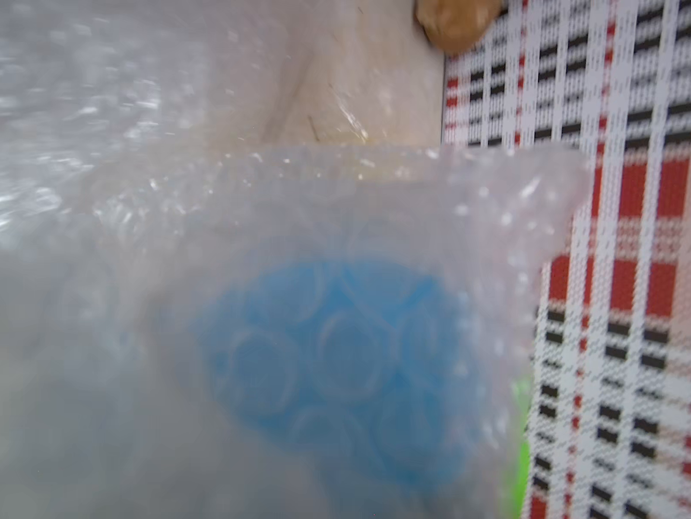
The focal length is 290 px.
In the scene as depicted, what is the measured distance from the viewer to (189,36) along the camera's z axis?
7.58 inches

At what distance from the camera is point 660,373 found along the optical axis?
0.39 meters

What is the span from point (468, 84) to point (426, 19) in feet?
0.55

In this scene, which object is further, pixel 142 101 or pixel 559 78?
pixel 559 78

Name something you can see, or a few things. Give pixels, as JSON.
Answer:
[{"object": "blue wine glass", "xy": [338, 350]}]

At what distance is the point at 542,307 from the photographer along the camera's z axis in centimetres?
46.8

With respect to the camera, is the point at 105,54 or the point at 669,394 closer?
the point at 105,54

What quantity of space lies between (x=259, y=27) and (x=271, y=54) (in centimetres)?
1.9

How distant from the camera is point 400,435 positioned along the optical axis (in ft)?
0.26

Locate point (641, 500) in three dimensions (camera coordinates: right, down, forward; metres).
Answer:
(0.383, 0.293, 0.405)

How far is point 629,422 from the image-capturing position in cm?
40.8

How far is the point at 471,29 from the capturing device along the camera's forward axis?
1.286ft

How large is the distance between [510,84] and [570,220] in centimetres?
22.0

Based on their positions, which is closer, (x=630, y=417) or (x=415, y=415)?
(x=415, y=415)

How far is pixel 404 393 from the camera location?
149 millimetres

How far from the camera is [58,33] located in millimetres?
139

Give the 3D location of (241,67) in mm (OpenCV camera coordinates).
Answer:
(-84, -143, 226)

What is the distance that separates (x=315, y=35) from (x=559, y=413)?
1.898 ft
